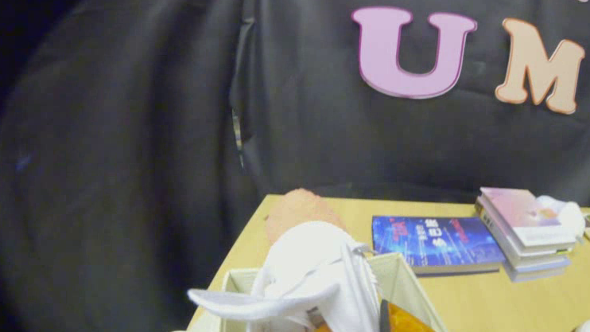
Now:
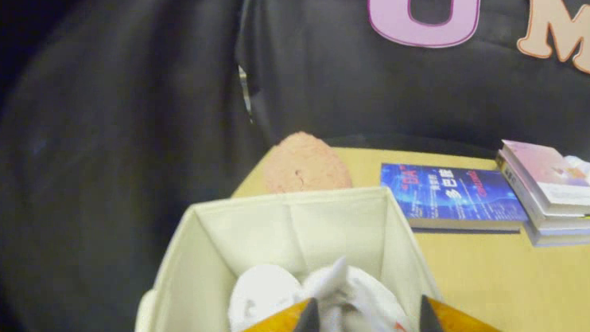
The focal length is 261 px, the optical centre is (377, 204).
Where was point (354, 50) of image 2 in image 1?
[344, 101]
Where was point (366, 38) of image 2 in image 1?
[356, 88]
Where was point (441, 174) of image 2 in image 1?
[427, 224]
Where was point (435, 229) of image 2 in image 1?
[425, 274]
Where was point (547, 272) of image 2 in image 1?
[526, 304]
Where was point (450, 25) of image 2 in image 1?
[435, 75]
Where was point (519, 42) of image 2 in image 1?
[497, 89]
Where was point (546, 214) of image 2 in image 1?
[522, 255]
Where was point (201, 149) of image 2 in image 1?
[198, 193]
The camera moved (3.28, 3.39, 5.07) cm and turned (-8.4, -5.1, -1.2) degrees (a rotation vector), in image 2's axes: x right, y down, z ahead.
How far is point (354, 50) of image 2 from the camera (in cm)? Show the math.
Same point in image 1: (344, 101)
Lens distortion: too large to triangulate
Depth ≈ 54.9 cm
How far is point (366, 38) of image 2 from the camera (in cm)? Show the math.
Same point in image 1: (356, 88)
Lens distortion: too large to triangulate
Depth ≈ 52.5 cm
